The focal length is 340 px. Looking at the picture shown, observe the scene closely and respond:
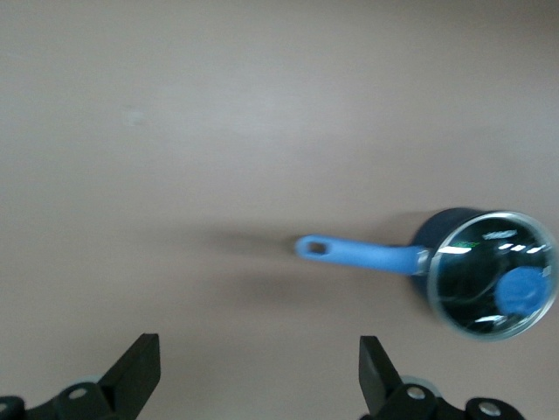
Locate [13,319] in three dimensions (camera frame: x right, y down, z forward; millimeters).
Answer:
(-391, 154, 488)

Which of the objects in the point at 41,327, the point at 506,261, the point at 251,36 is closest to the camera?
the point at 506,261

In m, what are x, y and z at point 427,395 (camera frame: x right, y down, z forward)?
(0.044, 0.055, 0.101)

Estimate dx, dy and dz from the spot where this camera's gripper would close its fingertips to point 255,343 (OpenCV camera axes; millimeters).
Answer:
(-30, 134, 347)

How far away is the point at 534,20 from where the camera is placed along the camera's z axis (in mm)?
470

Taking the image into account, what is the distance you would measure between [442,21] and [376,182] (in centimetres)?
23.8

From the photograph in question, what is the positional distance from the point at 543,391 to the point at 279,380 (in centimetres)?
43.0

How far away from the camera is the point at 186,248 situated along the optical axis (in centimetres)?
48.8

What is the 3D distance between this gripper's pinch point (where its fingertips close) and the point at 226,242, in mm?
334

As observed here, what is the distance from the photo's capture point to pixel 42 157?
459 millimetres

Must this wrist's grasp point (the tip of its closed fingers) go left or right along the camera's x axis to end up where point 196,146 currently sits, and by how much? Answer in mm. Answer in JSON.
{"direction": "left", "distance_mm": 109}

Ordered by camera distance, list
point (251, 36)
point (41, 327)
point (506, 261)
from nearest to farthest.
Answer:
1. point (506, 261)
2. point (251, 36)
3. point (41, 327)

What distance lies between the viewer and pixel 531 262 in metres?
0.42

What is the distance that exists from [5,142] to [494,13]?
693 mm

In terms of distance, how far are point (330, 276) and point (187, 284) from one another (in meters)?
0.21

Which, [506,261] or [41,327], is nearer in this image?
[506,261]

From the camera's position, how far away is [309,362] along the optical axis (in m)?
0.52

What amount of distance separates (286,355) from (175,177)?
0.31 meters

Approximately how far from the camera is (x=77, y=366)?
502 mm

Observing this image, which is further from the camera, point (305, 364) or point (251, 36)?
point (305, 364)

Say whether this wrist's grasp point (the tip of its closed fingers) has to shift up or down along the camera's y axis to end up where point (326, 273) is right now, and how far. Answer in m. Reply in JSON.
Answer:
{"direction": "down", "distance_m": 0.026}

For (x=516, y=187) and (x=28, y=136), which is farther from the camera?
(x=516, y=187)

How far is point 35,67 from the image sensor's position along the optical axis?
0.45 metres

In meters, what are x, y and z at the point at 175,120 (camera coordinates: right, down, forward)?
(-0.147, -0.128, 0.464)

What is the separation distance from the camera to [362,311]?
51.4cm

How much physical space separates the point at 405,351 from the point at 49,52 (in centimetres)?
66.2

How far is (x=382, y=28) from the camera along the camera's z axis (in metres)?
0.46
